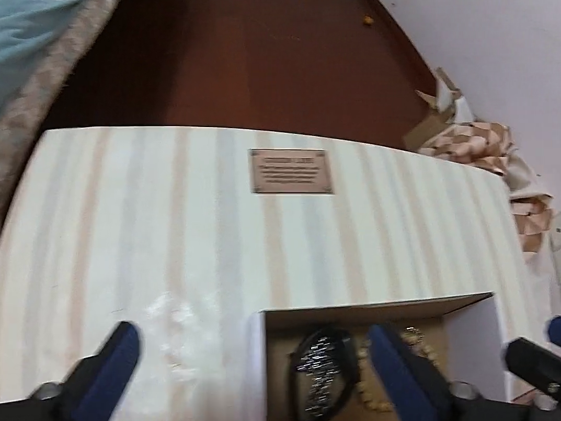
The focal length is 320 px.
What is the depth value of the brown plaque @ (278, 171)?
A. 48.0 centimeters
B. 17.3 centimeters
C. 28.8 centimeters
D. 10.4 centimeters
C. 28.8 centimeters
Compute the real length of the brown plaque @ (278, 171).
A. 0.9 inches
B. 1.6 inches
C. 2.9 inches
C. 2.9 inches
